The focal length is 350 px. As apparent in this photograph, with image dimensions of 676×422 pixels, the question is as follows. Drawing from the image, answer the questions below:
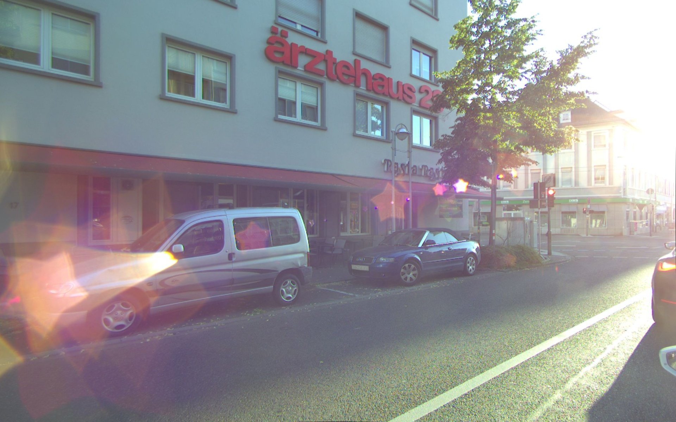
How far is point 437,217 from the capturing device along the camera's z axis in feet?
54.9

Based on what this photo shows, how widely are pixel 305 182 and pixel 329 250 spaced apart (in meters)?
2.50

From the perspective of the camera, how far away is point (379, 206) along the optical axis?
1423 centimetres

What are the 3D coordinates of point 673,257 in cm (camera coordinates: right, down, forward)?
(425, 54, 442)

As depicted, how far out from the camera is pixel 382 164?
14325 millimetres

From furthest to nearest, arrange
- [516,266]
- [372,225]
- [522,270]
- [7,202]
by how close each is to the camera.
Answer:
[372,225] > [516,266] > [522,270] > [7,202]

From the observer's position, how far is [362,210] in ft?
47.6

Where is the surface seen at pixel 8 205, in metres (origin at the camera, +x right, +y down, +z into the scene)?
(-7.05, -0.16, 7.35)

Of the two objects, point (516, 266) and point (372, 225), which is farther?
point (372, 225)

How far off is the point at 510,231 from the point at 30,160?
14914 mm

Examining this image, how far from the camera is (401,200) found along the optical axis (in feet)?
61.9

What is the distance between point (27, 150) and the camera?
272 inches

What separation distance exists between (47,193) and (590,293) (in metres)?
11.8

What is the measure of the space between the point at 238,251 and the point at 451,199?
13836 millimetres

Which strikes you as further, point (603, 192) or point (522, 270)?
point (603, 192)

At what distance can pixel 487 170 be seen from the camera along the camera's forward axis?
13.9 meters

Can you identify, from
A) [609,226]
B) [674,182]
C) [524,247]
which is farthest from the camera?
[674,182]

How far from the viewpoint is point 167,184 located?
9.24 metres

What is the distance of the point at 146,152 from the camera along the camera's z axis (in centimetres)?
899

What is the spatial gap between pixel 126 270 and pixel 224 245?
140cm

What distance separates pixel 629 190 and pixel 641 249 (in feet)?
92.4

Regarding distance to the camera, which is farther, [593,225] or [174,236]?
[593,225]

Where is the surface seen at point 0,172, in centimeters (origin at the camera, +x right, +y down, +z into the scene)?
(-716, -84, 729)
